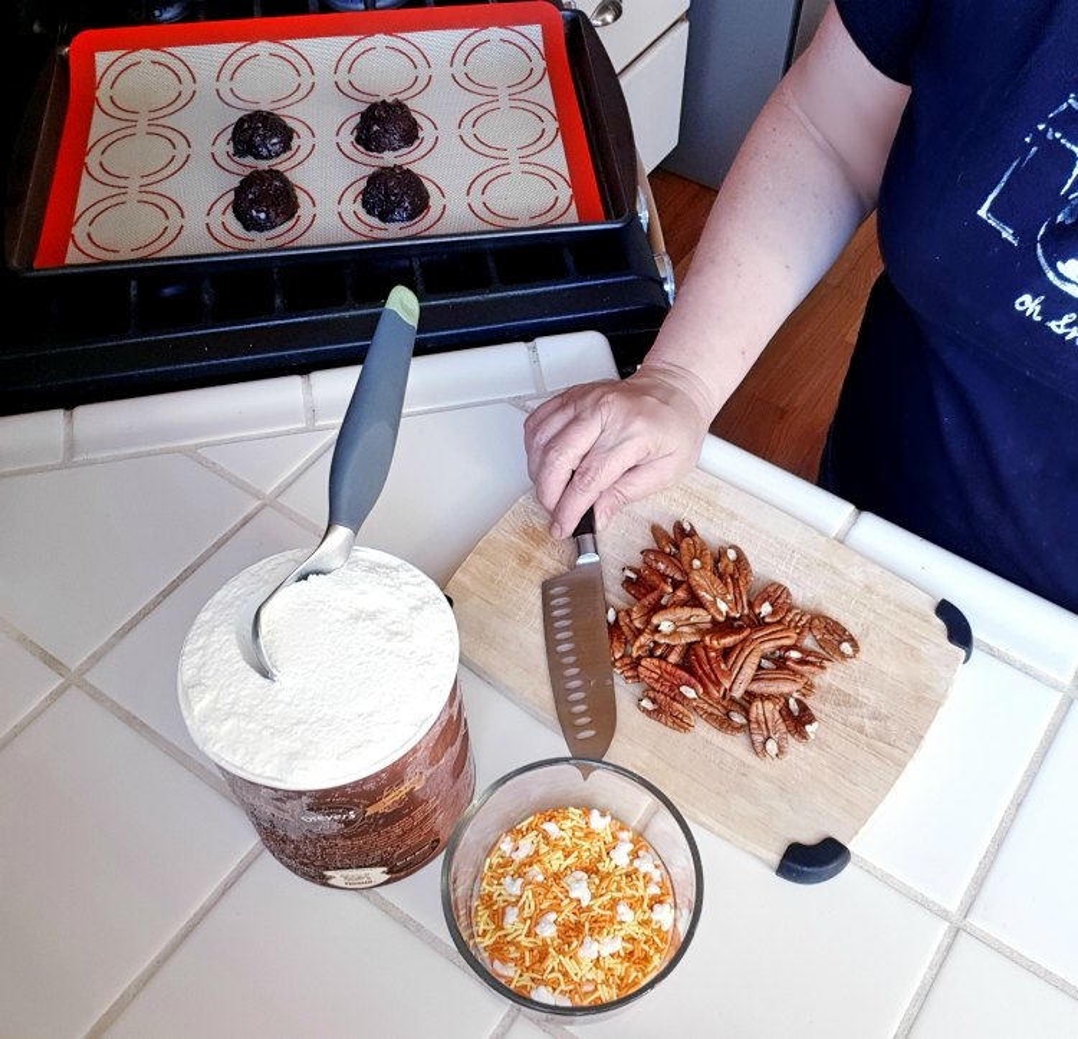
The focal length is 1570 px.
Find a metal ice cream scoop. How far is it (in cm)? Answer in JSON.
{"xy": [360, 449], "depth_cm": 69.4}
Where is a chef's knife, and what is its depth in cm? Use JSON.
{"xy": [581, 650], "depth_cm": 87.0}
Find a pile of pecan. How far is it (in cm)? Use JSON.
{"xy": [722, 643], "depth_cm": 87.3}
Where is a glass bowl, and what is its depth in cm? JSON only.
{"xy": [597, 806], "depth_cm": 79.9}
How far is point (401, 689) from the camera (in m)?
0.68
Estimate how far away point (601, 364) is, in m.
1.03
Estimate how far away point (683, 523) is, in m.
0.93
